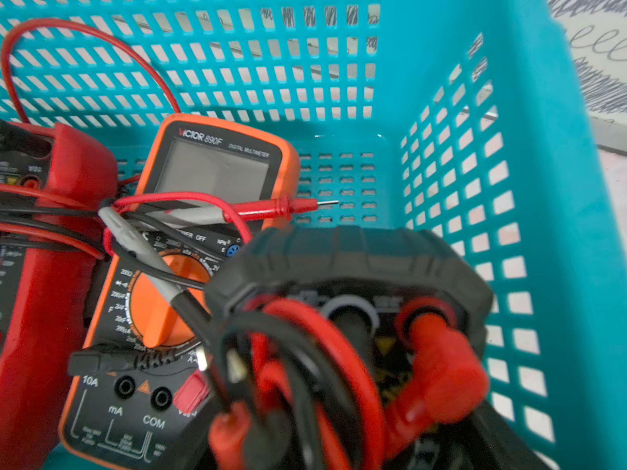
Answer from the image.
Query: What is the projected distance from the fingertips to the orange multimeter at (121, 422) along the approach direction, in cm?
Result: 1.0 cm
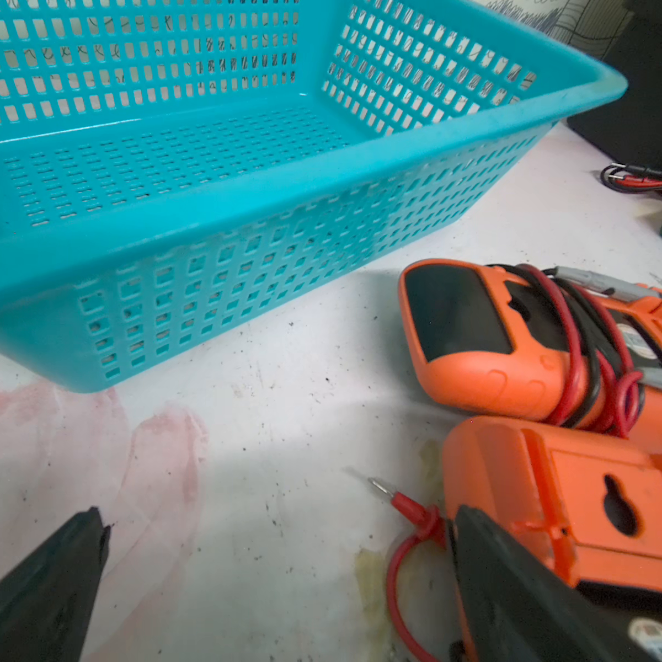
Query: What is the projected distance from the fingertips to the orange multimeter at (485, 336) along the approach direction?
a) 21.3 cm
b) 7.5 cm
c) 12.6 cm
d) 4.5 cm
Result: b
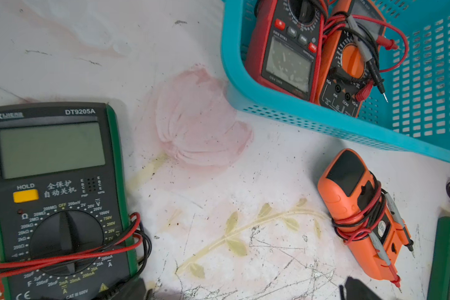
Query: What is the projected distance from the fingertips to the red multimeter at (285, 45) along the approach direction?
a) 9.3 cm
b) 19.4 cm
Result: b
